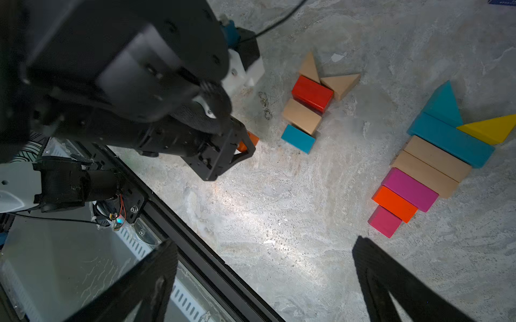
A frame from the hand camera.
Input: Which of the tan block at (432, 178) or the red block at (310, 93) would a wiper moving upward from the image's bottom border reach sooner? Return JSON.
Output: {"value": "the tan block"}
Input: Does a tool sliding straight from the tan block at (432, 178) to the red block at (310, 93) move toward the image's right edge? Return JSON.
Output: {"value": "no"}
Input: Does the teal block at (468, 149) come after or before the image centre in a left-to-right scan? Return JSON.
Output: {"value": "after"}
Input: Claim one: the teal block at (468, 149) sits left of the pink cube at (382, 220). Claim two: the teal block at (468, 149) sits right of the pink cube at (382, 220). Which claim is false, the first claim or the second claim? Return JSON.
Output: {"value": "the first claim"}
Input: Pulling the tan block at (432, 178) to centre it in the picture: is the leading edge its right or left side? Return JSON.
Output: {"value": "left"}
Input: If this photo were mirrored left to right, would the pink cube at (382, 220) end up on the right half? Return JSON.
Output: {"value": "no"}
